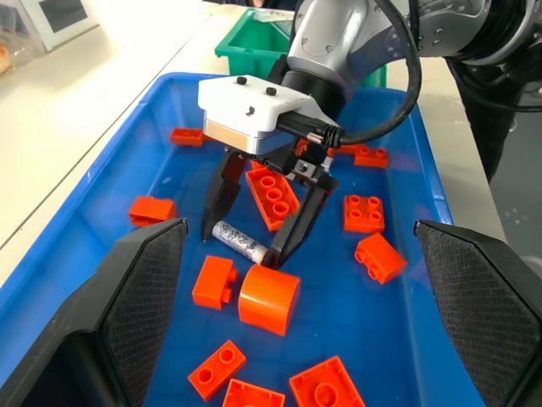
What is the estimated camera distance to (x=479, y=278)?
0.070m

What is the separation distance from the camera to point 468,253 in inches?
2.96

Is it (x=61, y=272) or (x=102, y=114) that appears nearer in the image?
(x=61, y=272)

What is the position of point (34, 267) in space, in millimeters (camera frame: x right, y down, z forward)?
(-119, 32, 169)

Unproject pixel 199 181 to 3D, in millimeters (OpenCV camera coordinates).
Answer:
(-60, -20, 289)

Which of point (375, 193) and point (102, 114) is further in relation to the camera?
point (102, 114)

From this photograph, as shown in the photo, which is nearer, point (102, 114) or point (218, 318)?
point (218, 318)

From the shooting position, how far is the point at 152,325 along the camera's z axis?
0.073 metres

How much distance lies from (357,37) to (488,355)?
18.7cm

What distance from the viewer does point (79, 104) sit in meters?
0.388

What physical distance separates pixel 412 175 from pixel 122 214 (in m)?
0.213

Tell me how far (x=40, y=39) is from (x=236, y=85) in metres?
0.449

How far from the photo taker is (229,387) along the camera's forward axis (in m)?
0.169

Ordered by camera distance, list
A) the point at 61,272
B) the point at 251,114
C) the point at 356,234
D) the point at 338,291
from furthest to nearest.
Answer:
the point at 356,234 > the point at 338,291 > the point at 61,272 > the point at 251,114

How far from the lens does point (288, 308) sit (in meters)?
0.186

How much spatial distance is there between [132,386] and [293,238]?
0.157 metres

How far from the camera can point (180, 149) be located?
1.051 feet

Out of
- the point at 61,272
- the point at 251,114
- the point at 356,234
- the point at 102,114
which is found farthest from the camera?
the point at 102,114

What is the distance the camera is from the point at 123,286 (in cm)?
6.3

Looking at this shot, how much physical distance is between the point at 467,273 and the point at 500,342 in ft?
0.051

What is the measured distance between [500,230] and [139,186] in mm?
294

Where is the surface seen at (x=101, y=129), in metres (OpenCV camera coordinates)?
(-0.174, -0.079, 0.346)

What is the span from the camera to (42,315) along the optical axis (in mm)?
175
